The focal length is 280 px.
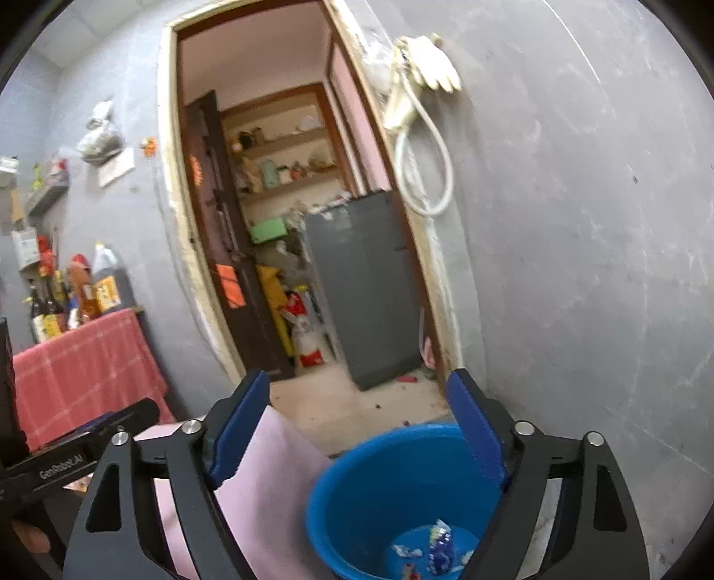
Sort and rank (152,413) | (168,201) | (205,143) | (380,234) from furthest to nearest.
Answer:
(205,143) > (380,234) > (168,201) > (152,413)

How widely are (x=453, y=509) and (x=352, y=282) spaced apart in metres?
0.939

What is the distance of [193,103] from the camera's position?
1269mm

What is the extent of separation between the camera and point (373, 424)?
1017 mm

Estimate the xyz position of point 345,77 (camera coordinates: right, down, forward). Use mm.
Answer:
(-55, -1393, 1325)

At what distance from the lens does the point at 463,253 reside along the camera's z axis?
2.681ft

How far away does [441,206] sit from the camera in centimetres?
70.2

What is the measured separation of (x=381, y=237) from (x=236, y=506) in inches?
43.51

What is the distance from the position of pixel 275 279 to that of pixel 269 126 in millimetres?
1312

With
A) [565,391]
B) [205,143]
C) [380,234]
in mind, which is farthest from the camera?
[205,143]

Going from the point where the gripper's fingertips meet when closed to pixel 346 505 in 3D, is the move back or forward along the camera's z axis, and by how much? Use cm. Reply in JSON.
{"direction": "forward", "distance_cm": 18.0}

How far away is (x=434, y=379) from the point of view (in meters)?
1.182

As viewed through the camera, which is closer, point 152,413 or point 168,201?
point 152,413

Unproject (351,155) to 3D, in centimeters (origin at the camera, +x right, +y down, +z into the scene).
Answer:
(-2.1, -103.5, 180.7)

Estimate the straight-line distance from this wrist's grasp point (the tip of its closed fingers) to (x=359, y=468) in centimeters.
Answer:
30.9

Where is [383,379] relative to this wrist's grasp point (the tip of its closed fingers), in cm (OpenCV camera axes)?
(14.2, 35.6, 115.0)

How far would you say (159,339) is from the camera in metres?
0.719

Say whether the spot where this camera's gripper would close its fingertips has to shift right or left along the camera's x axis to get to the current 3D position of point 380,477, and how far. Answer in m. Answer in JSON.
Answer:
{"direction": "right", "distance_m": 0.040}

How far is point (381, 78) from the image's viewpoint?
0.615 m

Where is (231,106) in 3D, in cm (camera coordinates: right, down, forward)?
(-98.0, -152.4, 163.4)

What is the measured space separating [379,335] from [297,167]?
1.450 meters

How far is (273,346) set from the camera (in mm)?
1592

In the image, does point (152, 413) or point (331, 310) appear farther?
point (331, 310)

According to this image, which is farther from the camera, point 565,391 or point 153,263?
point 153,263

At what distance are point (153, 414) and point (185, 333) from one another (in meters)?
0.727

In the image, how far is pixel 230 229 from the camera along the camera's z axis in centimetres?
146.1

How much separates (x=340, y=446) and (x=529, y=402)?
68.1cm
